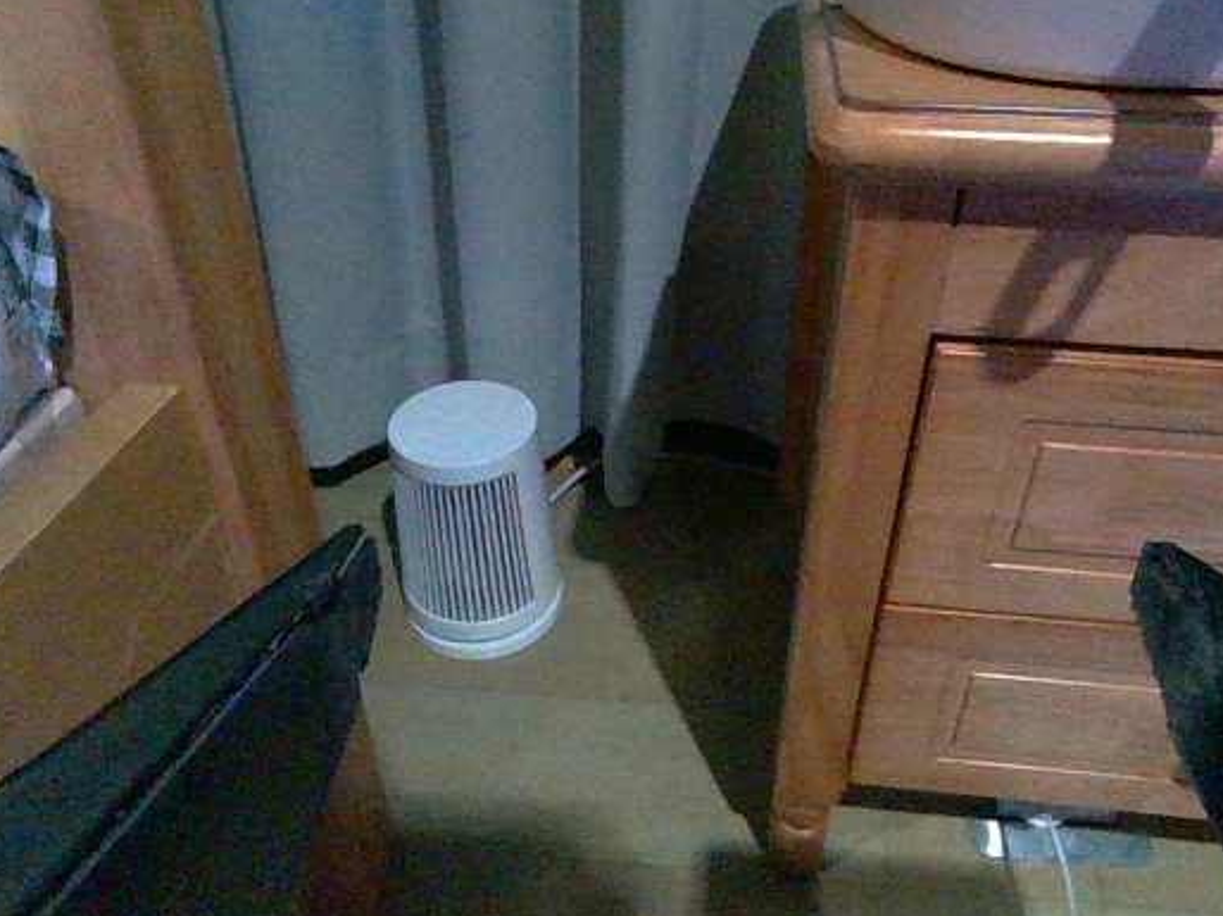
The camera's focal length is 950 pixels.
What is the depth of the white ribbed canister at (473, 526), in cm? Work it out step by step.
True span: about 22.8 cm
Edge pixels: (452, 384), (493, 657)
Span in the image = sqrt((493 - 452)^2 + (657 - 384)^2) = 276 px
Depth = focal length * true span / span in the image = 950 * 22.8 / 276 = 78.5 cm
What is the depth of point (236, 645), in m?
0.08
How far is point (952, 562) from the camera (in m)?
0.44
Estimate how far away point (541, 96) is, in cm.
73.1
